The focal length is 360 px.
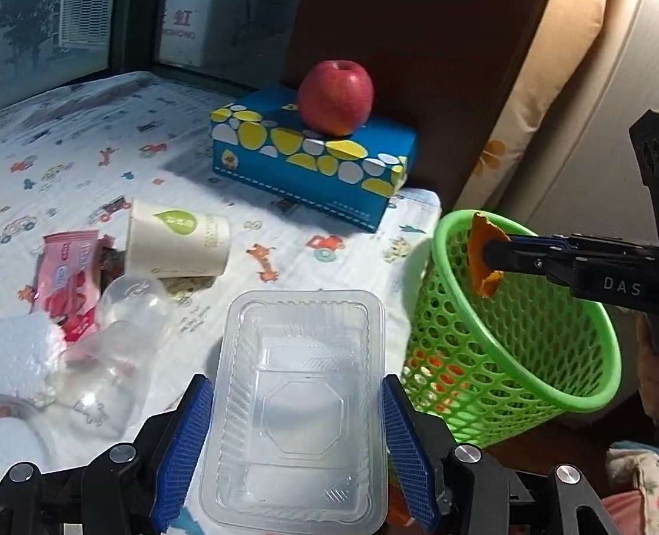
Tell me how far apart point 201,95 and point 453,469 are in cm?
73.2

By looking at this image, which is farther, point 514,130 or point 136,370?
point 514,130

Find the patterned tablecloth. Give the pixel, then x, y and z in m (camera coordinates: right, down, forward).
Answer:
(17,157), at (-0.448, -0.173, 0.366)

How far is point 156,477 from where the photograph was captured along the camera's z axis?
63 mm

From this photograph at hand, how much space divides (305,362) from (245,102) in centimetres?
37.1

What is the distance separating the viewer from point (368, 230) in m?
0.41

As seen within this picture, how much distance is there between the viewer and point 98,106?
0.52m

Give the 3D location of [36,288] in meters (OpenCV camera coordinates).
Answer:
(-0.258, 0.015, 0.244)

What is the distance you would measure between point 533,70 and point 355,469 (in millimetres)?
778

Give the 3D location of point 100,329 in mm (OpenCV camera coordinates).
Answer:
(-170, 44, 229)

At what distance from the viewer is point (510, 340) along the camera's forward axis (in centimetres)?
49.2

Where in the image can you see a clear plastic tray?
(294, 416)

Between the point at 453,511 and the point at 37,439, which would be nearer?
the point at 453,511

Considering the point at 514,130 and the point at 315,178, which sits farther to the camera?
the point at 514,130

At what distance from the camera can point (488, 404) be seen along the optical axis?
302mm

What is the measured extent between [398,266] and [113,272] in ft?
0.91

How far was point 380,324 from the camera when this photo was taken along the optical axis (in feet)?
0.53

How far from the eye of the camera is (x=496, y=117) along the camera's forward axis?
16.92 inches

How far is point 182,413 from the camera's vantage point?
0.285 feet
